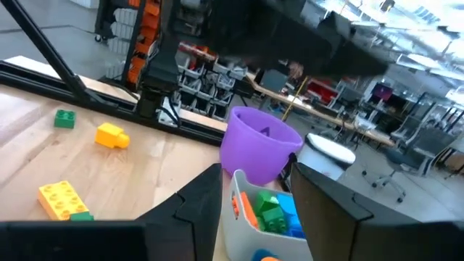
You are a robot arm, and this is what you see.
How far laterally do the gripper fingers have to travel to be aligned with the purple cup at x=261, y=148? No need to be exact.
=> right by 0.05 metres
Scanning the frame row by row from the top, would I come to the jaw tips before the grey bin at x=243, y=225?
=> yes
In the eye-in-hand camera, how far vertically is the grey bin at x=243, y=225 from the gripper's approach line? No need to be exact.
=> down by 0.17 metres
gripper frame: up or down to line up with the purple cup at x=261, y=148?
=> down
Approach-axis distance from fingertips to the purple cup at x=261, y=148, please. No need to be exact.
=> approximately 0.34 metres
